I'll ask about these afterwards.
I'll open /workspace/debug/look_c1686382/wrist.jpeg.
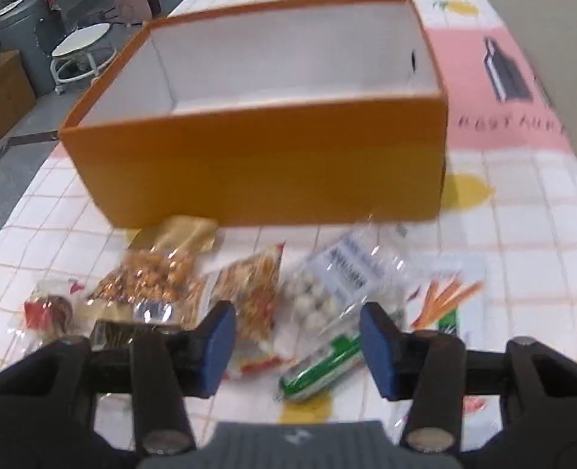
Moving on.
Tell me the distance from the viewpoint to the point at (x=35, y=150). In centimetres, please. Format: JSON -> {"estimate_cm": 132.8}
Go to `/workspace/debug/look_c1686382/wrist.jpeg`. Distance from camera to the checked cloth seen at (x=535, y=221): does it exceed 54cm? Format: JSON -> {"estimate": false}
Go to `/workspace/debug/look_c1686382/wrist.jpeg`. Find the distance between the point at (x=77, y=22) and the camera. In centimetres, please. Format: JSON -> {"estimate_cm": 215.4}
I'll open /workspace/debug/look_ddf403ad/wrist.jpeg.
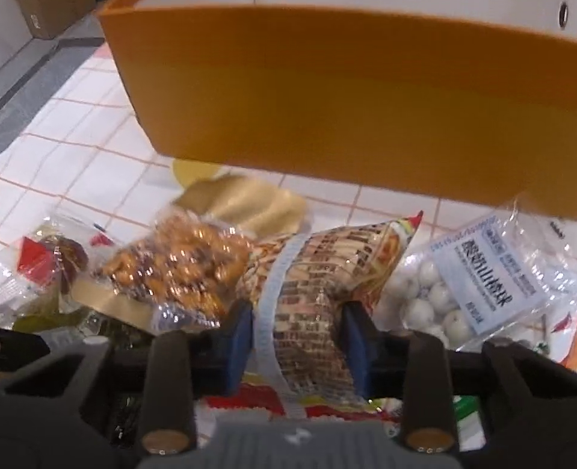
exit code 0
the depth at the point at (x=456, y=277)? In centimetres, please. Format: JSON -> {"estimate_cm": 20.4}
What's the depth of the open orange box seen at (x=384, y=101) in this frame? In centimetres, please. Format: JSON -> {"estimate_cm": 21.0}
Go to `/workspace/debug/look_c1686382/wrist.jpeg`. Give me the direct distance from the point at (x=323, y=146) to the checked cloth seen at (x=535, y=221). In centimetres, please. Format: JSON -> {"estimate_cm": 18.4}
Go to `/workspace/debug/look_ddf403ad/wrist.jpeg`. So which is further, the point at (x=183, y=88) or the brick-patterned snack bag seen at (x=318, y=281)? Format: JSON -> {"estimate": "point at (x=183, y=88)"}
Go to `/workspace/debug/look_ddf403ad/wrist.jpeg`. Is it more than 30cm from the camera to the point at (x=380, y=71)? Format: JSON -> {"estimate": false}
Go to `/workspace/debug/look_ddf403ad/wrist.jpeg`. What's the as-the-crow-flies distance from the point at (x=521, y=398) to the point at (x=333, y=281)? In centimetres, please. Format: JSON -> {"estimate_cm": 7.7}
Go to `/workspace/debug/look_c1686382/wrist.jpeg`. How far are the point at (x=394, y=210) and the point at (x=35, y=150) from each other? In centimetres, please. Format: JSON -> {"estimate_cm": 137.8}
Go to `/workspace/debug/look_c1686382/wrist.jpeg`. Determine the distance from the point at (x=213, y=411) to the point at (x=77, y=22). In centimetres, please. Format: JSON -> {"estimate_cm": 255.5}
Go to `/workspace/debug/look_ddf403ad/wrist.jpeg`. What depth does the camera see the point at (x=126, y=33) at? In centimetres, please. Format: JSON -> {"estimate_cm": 22.0}
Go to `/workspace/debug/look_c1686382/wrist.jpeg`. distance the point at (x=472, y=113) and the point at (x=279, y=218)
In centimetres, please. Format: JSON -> {"estimate_cm": 23.7}
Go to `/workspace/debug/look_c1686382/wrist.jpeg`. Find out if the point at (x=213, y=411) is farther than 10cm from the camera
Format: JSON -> {"estimate": true}
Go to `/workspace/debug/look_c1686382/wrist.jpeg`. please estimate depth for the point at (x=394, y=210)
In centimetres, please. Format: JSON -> {"estimate_cm": 34.4}
